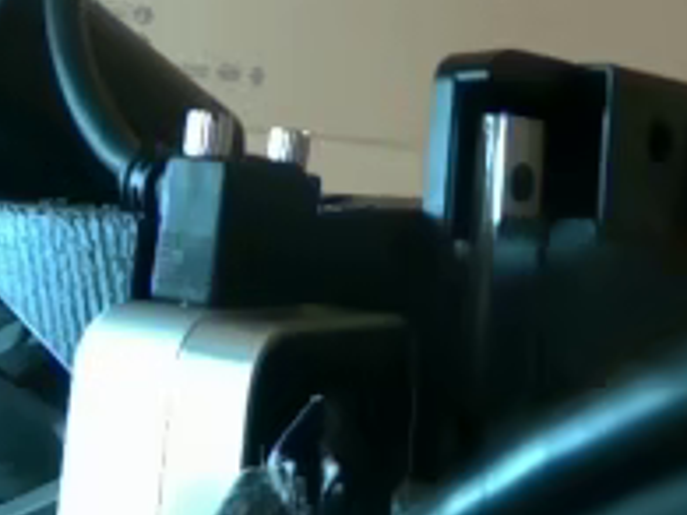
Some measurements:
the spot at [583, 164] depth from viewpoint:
7.2in
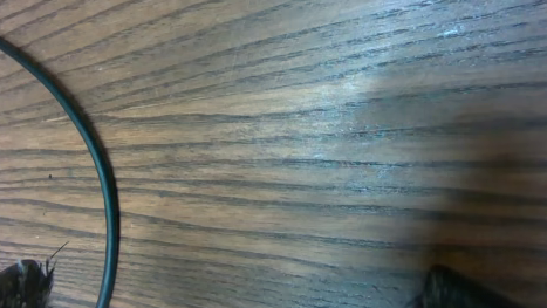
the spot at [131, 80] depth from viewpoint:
5.0in
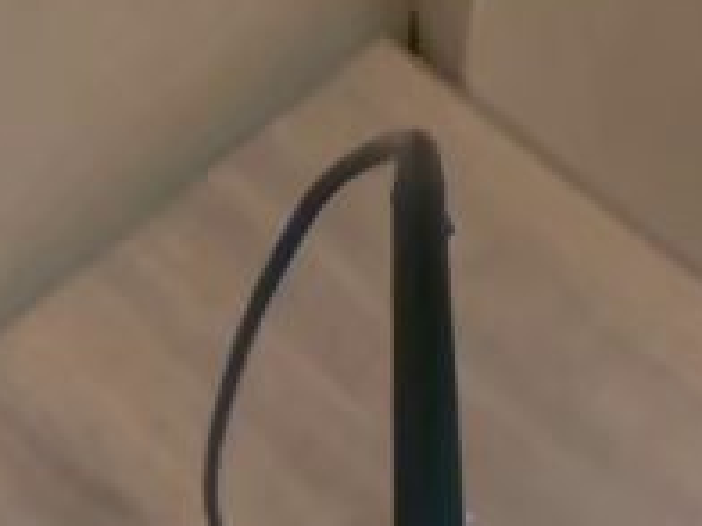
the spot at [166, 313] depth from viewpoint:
21.5in
